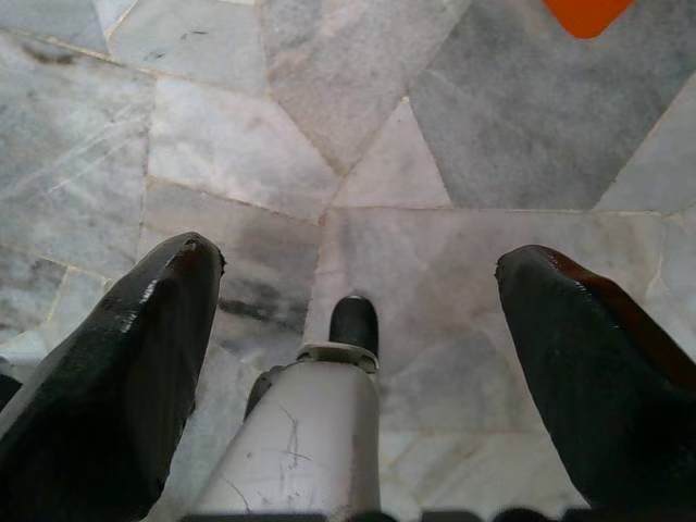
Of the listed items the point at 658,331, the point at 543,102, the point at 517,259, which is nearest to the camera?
the point at 658,331

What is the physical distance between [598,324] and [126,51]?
2.553ft

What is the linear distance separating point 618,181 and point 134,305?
0.70 m

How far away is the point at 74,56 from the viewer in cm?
67.0

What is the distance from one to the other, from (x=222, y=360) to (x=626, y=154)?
655mm

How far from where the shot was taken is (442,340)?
2.077 feet

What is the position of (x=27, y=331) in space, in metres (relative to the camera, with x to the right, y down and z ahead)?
(-0.496, 0.116, 0.665)

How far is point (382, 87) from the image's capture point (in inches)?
25.05

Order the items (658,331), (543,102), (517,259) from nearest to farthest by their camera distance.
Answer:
(658,331) → (517,259) → (543,102)

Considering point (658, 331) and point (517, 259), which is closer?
point (658, 331)

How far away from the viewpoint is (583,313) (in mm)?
71

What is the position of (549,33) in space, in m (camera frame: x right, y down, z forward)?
(0.283, -0.317, 0.624)

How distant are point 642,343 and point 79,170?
0.77 meters

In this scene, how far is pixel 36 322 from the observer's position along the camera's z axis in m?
0.66

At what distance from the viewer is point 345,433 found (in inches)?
7.76

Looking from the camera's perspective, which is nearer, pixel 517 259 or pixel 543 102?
pixel 517 259

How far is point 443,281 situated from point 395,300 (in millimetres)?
74

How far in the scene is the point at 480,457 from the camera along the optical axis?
62.9 centimetres

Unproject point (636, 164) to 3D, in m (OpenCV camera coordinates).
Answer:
(0.405, -0.129, 0.620)

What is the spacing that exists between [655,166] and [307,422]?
2.131ft

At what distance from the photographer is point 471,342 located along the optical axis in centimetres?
63.1

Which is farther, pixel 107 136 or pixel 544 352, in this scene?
pixel 107 136

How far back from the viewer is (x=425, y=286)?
0.64 metres
